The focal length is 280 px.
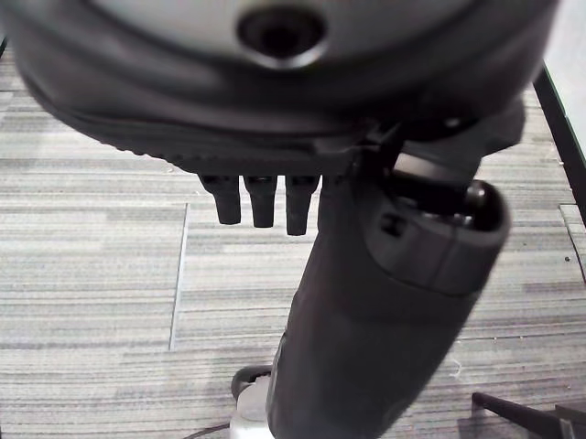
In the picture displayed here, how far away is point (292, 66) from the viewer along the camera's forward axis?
0.045 metres

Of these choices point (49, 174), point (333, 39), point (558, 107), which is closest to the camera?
point (333, 39)

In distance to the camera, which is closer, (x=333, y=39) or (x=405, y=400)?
(x=333, y=39)

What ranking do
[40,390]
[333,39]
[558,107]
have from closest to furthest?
[333,39], [40,390], [558,107]

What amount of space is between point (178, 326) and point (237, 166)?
2.001ft

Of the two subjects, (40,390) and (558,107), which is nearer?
(40,390)

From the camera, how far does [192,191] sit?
0.705m

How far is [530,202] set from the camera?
0.764m

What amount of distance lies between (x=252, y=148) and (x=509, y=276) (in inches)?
32.98

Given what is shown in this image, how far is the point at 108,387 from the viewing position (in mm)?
542

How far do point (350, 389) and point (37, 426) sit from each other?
0.723m

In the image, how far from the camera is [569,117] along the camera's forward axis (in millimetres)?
818

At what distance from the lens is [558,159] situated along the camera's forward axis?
2.711ft

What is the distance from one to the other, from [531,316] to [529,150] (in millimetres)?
498

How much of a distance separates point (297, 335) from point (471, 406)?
68.1cm

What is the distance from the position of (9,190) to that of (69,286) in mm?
317

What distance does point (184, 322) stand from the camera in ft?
1.951

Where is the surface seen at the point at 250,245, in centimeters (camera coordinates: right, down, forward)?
(-10.5, 4.4, 66.2)

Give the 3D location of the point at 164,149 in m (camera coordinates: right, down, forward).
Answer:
(-0.031, -0.018, 0.065)

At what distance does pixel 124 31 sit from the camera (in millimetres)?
43

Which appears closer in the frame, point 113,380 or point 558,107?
point 113,380

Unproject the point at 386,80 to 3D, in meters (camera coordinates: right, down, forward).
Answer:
(0.015, -0.025, 0.046)

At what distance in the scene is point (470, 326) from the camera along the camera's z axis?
63.3cm
